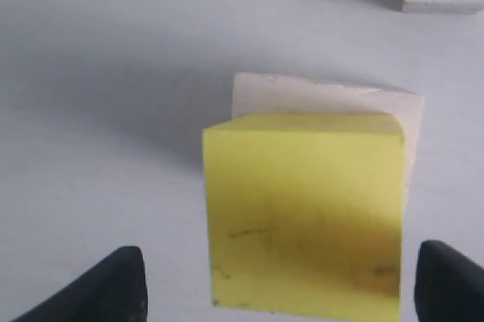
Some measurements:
the yellow cube at column 305, row 189 distance from lens (inches) = 5
